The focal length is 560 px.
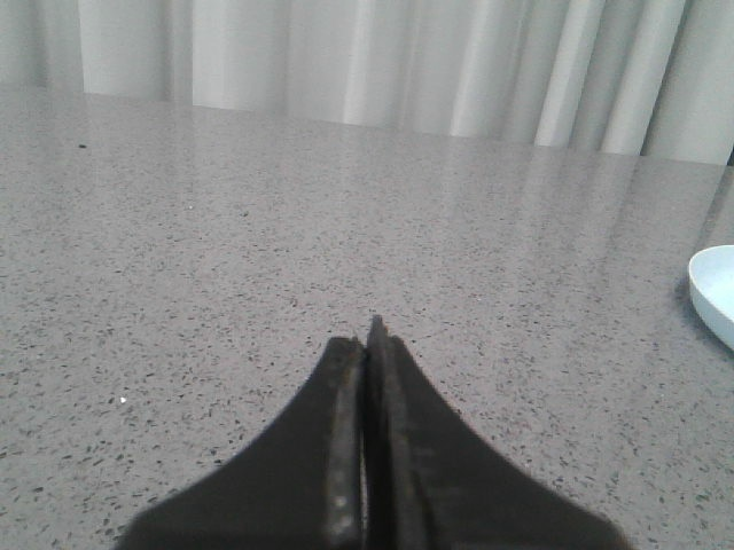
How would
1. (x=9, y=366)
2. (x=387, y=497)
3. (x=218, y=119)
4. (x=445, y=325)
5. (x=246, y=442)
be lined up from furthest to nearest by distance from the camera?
(x=218, y=119)
(x=445, y=325)
(x=9, y=366)
(x=246, y=442)
(x=387, y=497)

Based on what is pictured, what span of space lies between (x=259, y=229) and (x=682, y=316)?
261 mm

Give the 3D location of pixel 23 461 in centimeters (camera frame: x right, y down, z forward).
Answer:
(-11.2, 6.9, 18.3)

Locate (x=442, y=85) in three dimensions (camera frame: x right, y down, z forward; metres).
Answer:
(0.090, -0.199, 0.683)

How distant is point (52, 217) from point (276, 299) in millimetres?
165

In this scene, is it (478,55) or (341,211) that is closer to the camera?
(341,211)

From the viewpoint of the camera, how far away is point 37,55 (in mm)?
673

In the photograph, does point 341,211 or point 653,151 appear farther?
point 653,151

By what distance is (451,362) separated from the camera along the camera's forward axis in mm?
260

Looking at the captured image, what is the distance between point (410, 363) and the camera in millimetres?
105

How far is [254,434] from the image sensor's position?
0.20 m

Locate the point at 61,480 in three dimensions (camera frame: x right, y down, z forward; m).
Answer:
(-0.096, 0.073, 0.178)

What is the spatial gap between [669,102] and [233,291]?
63.6 cm

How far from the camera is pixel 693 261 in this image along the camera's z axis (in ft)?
1.14

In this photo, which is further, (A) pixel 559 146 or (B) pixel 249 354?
(A) pixel 559 146

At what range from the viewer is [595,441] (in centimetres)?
22.3

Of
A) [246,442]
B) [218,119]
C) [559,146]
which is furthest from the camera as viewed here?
[559,146]

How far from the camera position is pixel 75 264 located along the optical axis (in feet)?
0.99

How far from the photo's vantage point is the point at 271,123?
645mm

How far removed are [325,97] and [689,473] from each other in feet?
1.87

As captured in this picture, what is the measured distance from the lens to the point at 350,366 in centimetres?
10.4

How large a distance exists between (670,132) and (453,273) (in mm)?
523

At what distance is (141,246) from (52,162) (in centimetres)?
17.2
